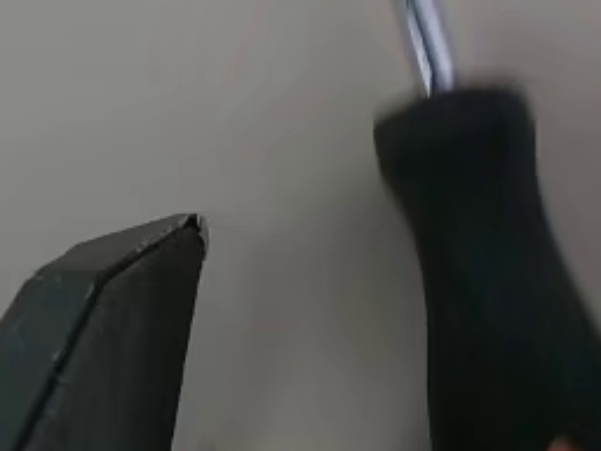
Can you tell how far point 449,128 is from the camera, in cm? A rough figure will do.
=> ~11 centimetres
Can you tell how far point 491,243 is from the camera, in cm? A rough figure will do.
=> ~11 centimetres
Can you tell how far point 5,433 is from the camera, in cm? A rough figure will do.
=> ~6 centimetres
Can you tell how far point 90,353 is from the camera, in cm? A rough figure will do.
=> ~7 centimetres
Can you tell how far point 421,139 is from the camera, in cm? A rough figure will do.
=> ~11 centimetres
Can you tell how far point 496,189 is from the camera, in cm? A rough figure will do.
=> ~11 centimetres
